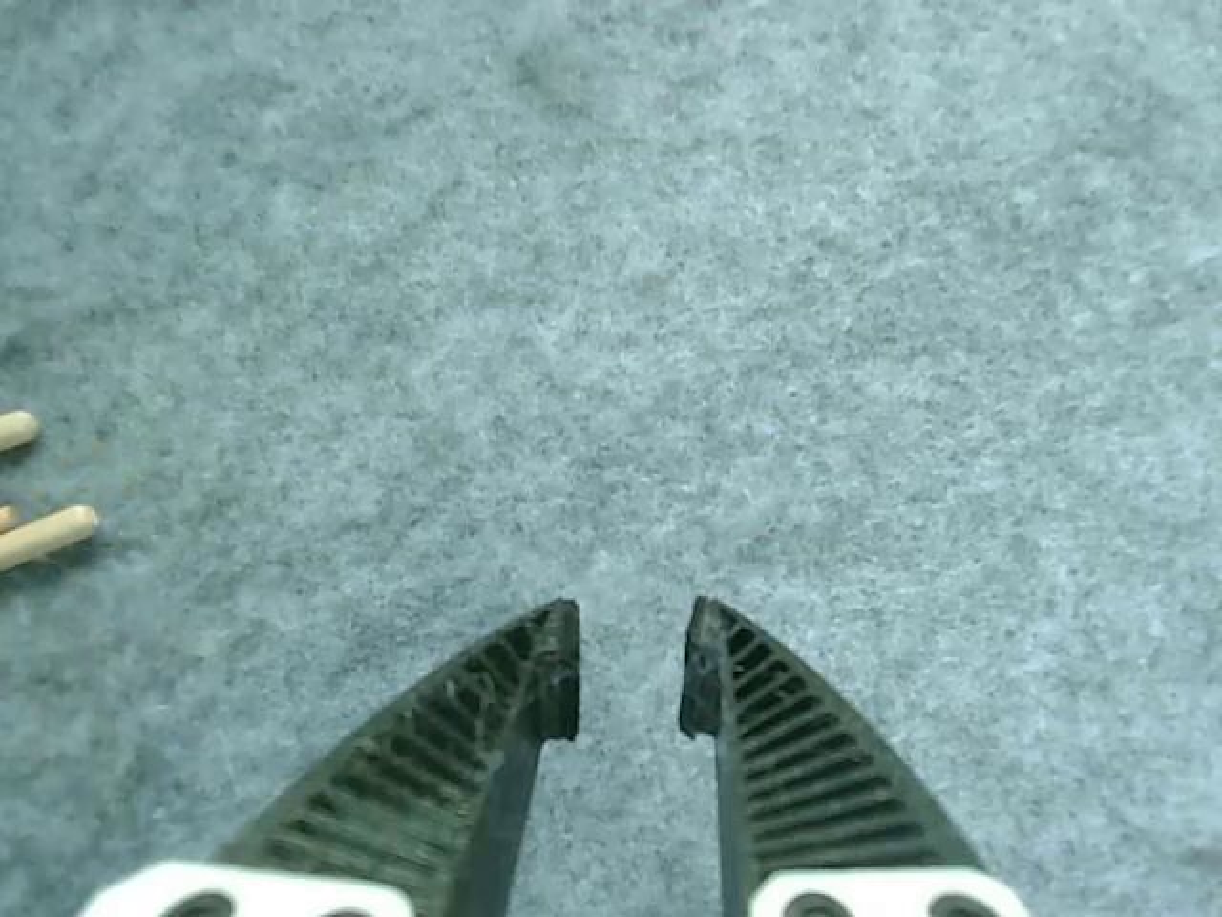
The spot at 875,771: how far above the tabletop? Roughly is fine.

It's 5cm up.

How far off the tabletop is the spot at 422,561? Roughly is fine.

It's 0cm up.

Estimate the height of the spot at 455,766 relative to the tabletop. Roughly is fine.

Its height is 6cm.

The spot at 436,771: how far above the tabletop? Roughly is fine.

Its height is 6cm.

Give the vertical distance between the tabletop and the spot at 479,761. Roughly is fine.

It's 5cm up.

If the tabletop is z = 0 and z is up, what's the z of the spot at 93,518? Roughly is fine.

Its height is 0cm.

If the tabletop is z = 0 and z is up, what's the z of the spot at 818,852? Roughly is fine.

Its height is 6cm.

